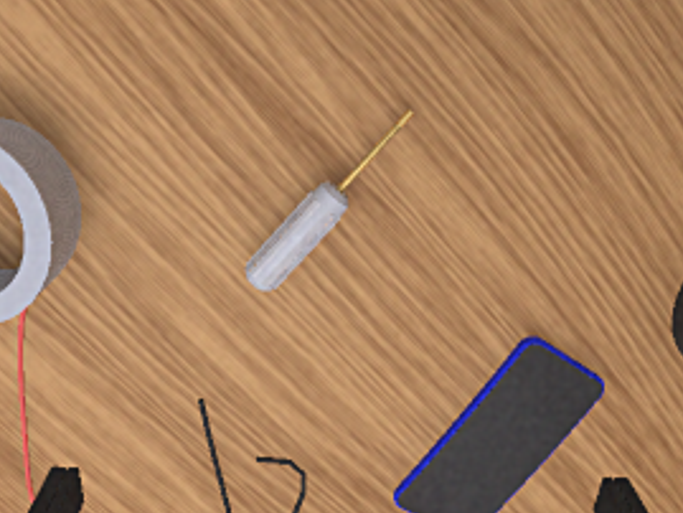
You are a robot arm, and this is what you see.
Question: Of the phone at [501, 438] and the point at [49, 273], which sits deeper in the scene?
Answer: The phone at [501, 438]

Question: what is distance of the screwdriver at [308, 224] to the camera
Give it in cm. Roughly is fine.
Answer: 36 cm

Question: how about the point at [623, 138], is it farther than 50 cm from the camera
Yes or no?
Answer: No

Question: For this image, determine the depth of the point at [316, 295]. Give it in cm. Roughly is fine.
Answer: 39 cm

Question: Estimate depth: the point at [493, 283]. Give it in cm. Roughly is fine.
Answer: 39 cm

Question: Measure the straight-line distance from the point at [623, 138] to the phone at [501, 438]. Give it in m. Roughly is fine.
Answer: 0.19 m

